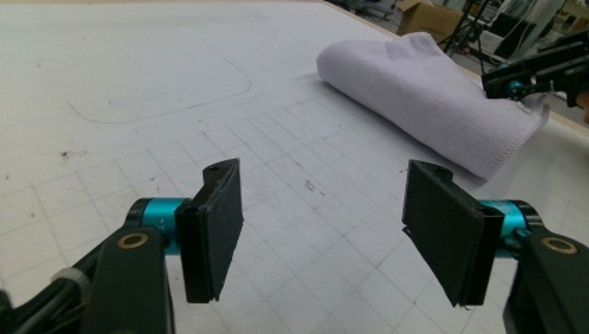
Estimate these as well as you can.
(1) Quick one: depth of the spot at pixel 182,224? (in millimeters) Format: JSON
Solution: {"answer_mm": 69}
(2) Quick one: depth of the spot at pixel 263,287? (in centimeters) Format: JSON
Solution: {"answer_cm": 13.9}
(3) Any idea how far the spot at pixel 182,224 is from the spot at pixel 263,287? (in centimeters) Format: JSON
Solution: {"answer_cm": 8.3}
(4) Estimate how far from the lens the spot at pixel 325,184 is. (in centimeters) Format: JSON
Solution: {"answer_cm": 20.1}
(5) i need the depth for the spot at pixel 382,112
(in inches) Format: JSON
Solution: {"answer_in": 10.7}
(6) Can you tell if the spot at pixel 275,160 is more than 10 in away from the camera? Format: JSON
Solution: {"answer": false}
